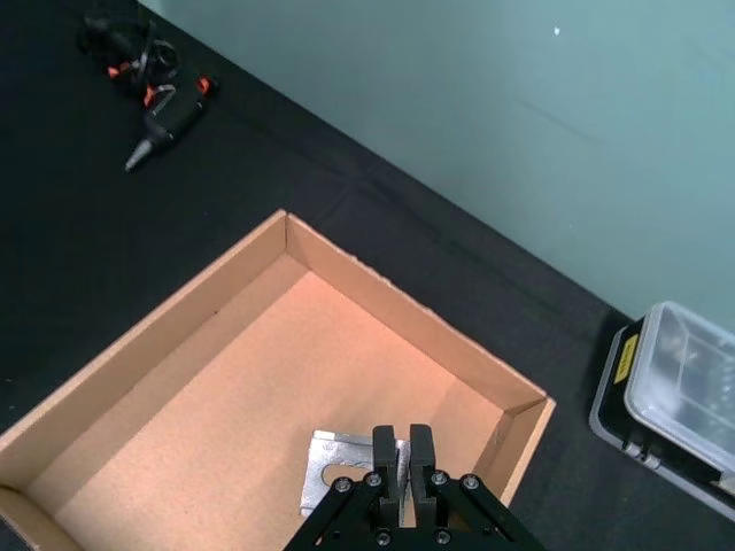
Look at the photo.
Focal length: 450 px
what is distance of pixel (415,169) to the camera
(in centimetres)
Estimated at 76.3 centimetres.
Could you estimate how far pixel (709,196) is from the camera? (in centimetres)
Estimated at 50.6 centimetres.
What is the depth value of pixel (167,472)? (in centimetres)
Roughly 23.3 centimetres from the viewpoint.
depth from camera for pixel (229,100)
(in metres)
The depth is 0.395 metres.
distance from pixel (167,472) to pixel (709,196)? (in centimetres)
I get 59.4 centimetres.
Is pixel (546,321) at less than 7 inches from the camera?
no
